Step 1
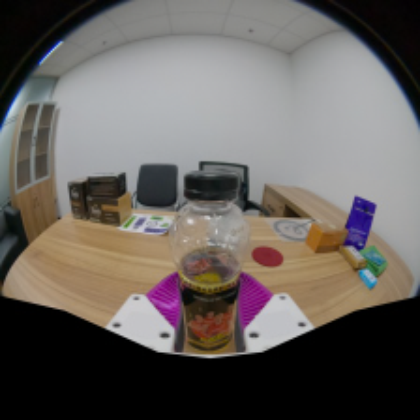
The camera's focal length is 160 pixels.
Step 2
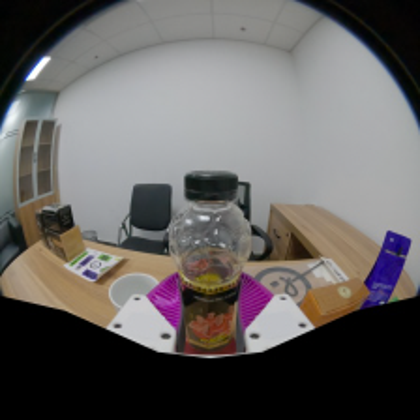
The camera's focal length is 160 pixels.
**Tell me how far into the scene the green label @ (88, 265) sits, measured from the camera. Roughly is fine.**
36 cm

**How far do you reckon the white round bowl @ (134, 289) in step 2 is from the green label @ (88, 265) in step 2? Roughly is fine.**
25 cm

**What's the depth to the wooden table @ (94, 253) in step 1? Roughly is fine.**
33 cm

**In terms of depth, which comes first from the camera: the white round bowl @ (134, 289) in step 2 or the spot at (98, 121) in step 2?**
the white round bowl @ (134, 289) in step 2

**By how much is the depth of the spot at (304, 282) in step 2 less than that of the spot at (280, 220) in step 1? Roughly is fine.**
30 cm

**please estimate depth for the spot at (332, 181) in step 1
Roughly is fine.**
105 cm

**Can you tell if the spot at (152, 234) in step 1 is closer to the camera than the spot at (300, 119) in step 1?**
yes

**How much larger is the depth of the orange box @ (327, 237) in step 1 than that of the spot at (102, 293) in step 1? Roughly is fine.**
17 cm

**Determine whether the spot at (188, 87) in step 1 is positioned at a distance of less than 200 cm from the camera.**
yes

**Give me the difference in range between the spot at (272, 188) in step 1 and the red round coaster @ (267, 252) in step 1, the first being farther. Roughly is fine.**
82 cm

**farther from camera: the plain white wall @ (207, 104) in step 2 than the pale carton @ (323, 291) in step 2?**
yes

